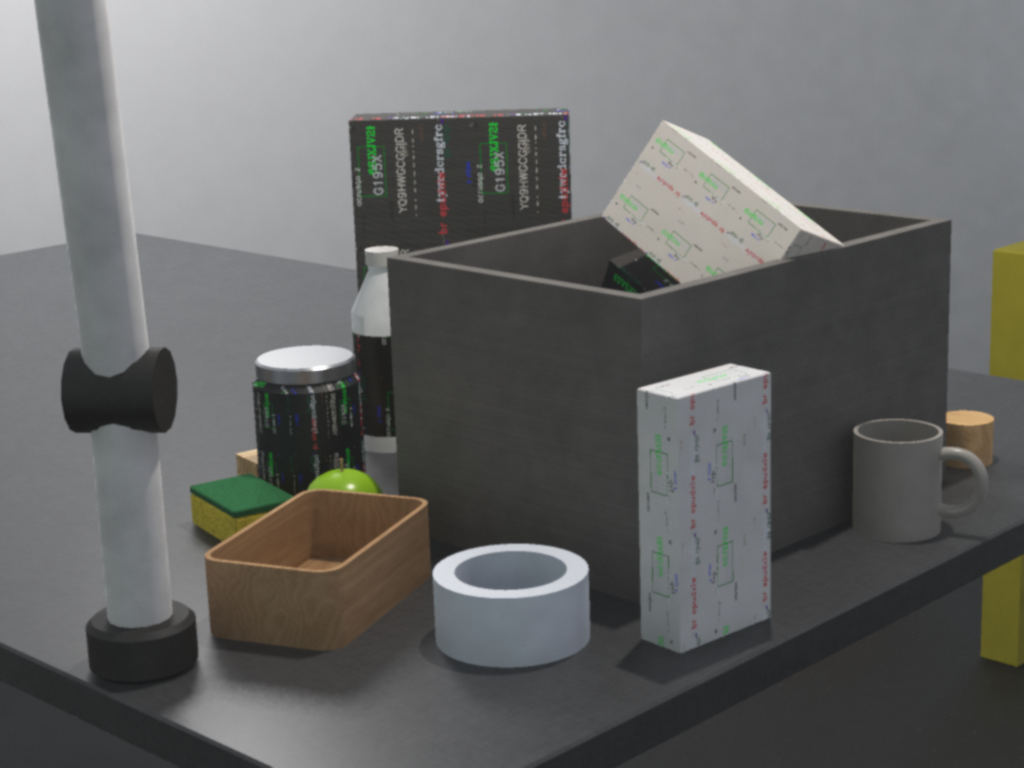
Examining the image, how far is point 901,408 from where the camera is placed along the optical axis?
4.975ft

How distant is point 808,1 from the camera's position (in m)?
4.65

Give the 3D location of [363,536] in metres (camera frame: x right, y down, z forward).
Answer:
(-0.112, 0.115, 1.419)

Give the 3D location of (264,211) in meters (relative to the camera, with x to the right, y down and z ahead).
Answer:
(-0.512, -0.357, 3.891)

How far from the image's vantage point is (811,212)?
5.278ft

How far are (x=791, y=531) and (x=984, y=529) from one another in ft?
0.50

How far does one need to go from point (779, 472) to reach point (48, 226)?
2500 mm

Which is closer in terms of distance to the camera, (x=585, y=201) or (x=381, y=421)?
(x=381, y=421)

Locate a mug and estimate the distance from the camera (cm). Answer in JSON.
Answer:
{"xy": [906, 480], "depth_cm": 141.9}

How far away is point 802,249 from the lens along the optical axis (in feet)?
4.58

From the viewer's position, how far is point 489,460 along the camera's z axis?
141.1 centimetres

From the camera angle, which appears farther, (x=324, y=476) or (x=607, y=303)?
(x=324, y=476)

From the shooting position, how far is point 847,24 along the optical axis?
4739mm

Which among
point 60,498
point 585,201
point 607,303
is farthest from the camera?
point 585,201

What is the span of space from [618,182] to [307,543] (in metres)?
3.07

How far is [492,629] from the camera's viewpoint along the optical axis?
1.22m

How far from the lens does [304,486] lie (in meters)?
1.53

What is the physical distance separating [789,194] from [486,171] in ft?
10.17
